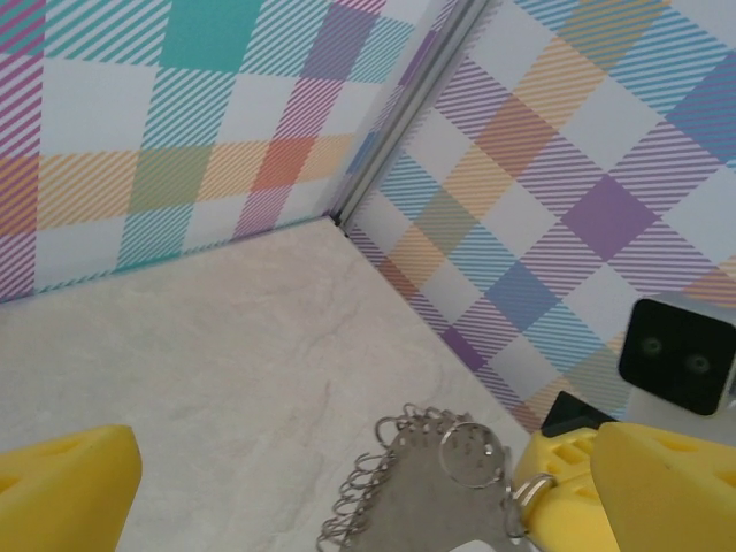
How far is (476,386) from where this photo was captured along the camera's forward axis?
71.2cm

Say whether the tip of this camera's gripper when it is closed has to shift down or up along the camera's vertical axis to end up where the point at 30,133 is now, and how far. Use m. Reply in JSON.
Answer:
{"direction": "up", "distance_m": 0.150}

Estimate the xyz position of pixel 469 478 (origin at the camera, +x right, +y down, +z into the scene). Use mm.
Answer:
(36, 67, 149)

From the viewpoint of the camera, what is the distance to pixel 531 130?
2.121 ft

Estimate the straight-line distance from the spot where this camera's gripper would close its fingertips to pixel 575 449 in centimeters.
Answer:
11.6

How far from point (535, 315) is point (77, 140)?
0.65m

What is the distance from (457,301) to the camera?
79.6cm

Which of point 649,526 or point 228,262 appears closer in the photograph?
point 649,526

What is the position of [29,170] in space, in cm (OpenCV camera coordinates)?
(-28.2, -9.1, 37.9)

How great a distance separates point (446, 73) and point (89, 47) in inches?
19.73

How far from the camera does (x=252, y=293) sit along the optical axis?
614mm

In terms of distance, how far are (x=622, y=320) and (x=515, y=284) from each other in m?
0.16

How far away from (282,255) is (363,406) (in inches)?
10.27

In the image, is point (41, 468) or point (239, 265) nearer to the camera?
point (41, 468)

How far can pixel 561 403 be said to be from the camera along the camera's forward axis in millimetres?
223

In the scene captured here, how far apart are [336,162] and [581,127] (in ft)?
1.20

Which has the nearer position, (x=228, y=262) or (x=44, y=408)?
(x=44, y=408)

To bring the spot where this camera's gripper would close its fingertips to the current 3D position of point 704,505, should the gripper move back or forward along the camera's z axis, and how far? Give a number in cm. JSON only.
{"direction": "back", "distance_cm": 2.8}

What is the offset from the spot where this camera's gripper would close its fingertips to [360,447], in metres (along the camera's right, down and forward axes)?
(-0.002, 0.168, 0.444)

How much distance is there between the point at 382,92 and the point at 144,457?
563 mm

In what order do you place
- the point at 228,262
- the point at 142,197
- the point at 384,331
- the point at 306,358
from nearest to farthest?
1. the point at 142,197
2. the point at 306,358
3. the point at 228,262
4. the point at 384,331

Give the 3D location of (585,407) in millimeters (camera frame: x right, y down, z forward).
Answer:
(107, 62, 215)

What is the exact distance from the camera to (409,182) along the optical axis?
30.98 inches

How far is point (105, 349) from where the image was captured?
46.6cm

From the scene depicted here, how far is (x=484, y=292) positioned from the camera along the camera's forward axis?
75.9 centimetres

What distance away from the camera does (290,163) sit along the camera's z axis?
0.65m

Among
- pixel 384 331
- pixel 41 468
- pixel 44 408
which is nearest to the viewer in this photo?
pixel 41 468
